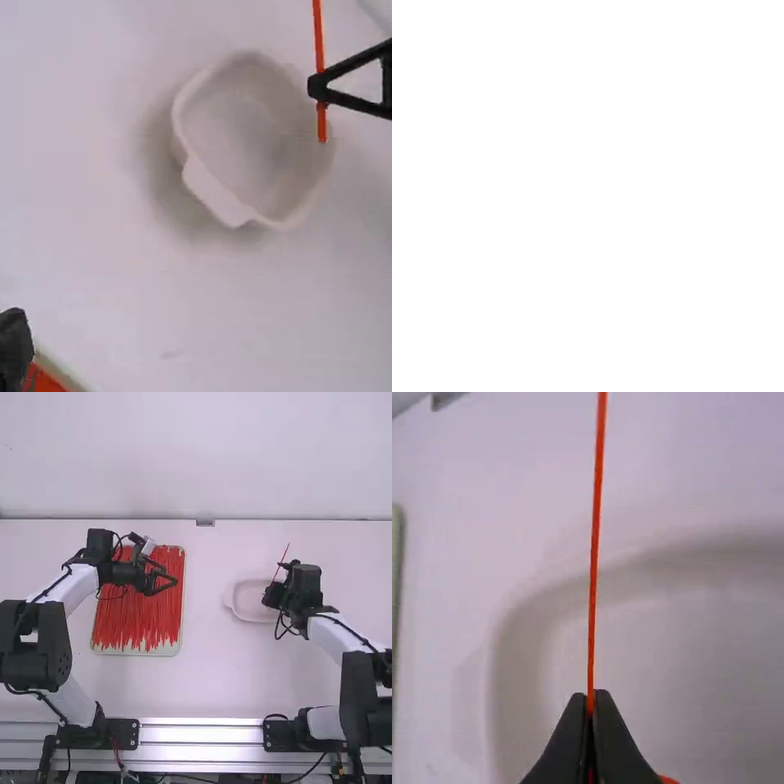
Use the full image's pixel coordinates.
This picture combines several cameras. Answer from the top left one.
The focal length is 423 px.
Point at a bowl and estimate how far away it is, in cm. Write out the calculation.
Location: (248, 144)
Edge pixels: (207, 69), (292, 227)
Size in pixels = sqrt((292 - 207)^2 + (227 - 69)^2) = 179 px
Physical size ≈ 15.8 cm
Depth = focal length * physical size / size in pixels = 423 * 15.8 / 179 = 37.3 cm
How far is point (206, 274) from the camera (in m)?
0.313
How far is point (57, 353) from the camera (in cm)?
22.9
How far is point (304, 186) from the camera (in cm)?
39.5
